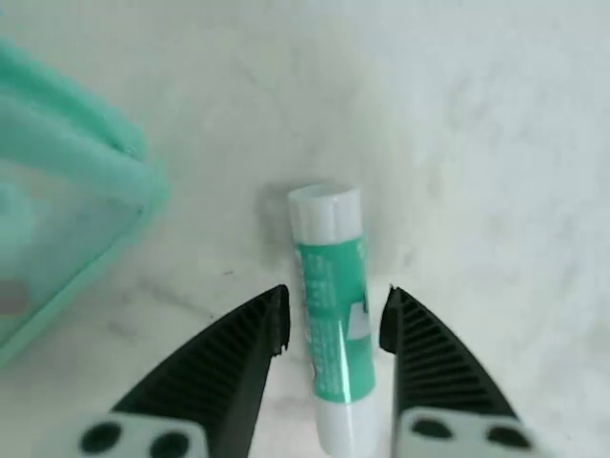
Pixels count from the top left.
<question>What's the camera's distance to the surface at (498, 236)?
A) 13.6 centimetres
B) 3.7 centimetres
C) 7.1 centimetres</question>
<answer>A</answer>
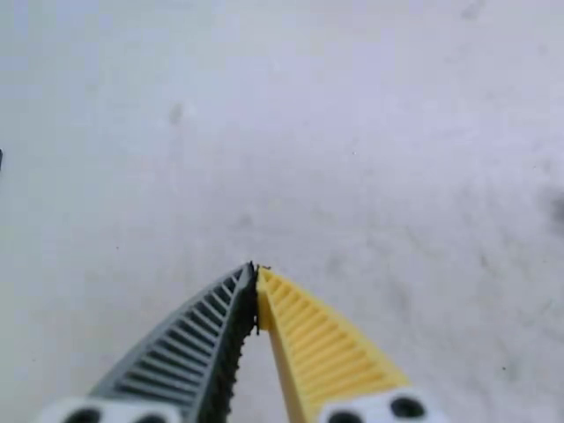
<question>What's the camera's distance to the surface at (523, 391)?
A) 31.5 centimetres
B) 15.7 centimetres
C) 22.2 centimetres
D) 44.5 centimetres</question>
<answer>B</answer>
